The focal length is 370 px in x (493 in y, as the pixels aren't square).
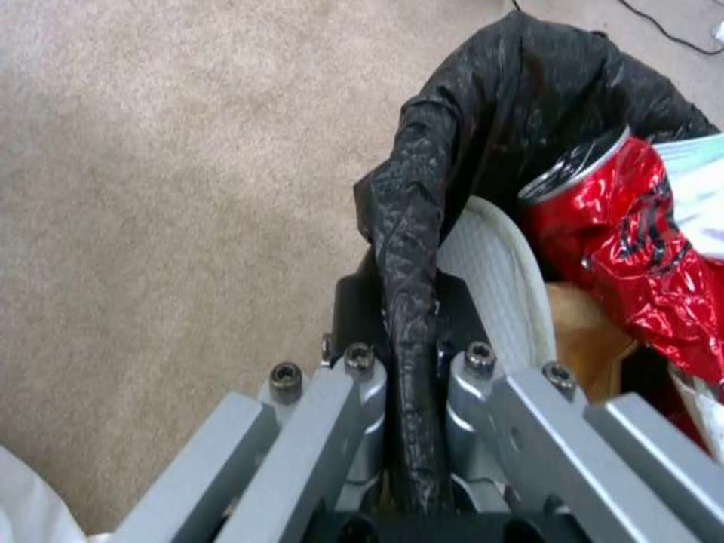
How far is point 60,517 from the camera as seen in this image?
1.150 ft

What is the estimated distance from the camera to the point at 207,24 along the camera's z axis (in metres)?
0.704

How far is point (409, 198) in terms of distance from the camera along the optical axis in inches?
4.52

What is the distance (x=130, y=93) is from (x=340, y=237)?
1.276 ft

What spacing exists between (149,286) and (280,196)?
20.9cm

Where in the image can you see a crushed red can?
(641, 257)

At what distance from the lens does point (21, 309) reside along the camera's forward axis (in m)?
0.433

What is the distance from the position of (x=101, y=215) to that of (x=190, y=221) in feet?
0.375

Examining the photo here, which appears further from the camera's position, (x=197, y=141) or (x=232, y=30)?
(x=232, y=30)

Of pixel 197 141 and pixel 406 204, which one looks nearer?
pixel 406 204

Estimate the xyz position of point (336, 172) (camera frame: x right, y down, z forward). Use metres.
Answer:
(-0.041, -0.122, 0.630)

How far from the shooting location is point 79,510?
1.217ft

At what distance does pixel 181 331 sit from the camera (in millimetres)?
466

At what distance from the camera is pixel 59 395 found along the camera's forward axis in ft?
1.335

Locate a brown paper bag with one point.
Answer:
(584, 339)

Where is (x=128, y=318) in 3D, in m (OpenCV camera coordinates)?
(-0.291, 0.048, 0.457)

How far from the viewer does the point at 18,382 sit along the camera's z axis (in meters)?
0.403

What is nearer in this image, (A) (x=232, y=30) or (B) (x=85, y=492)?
(B) (x=85, y=492)

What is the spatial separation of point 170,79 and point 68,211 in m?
0.239
